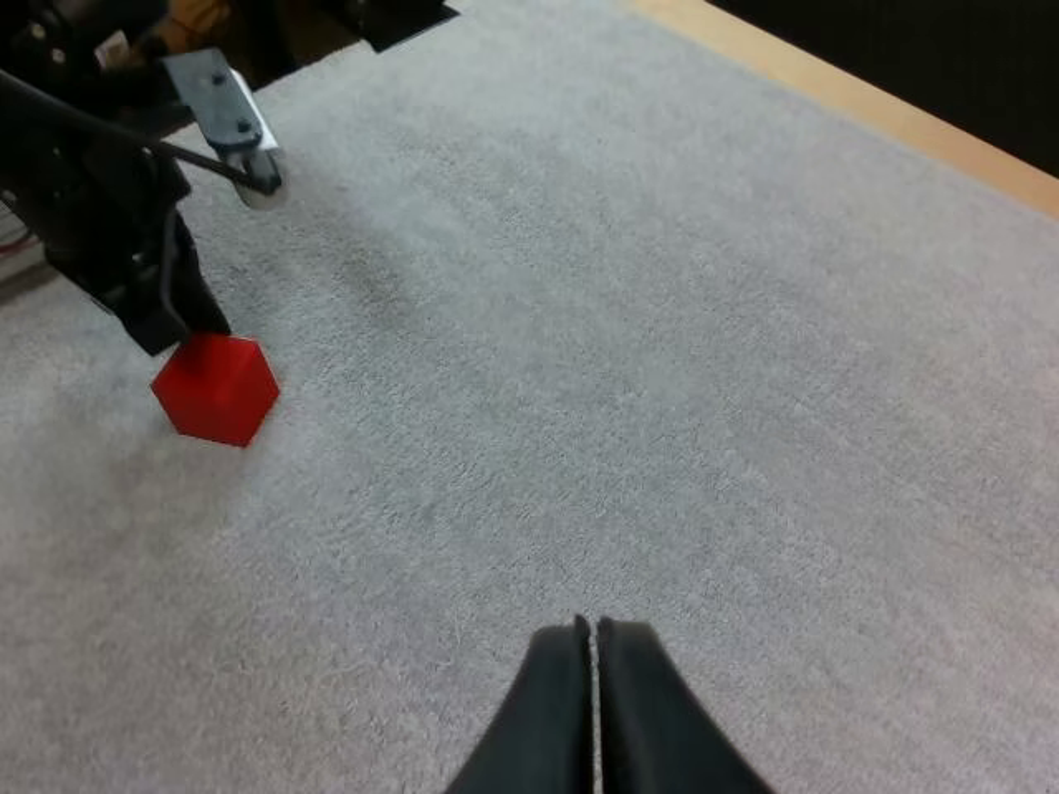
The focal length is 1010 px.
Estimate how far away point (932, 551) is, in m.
0.444
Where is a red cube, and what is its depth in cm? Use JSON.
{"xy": [215, 389], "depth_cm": 48.9}
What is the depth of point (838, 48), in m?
0.805
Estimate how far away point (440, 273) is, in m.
0.583
